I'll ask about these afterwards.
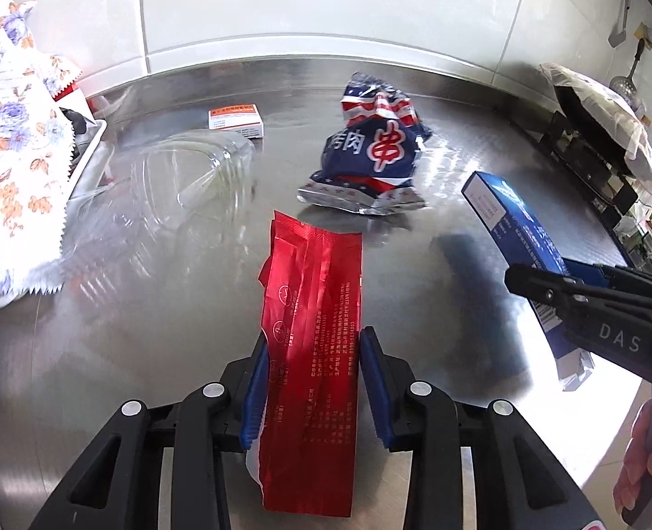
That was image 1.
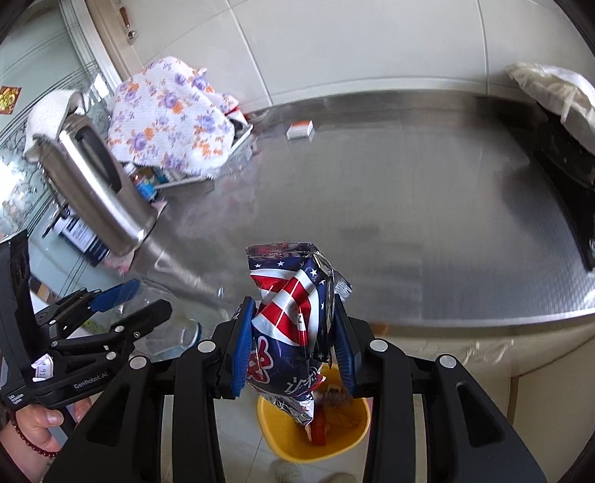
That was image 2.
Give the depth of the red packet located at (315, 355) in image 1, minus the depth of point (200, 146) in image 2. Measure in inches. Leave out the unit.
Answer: -14.2
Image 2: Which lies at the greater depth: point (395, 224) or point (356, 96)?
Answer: point (356, 96)
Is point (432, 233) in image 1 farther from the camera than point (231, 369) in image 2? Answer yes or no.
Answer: yes
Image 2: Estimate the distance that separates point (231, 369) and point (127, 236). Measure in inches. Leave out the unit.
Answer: 18.3
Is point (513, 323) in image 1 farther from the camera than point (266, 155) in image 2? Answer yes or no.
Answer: no
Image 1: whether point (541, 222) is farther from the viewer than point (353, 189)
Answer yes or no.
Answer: yes
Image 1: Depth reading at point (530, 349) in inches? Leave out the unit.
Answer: 5.8
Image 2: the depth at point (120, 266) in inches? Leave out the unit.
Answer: 15.1
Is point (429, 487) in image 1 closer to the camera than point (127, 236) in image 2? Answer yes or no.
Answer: yes
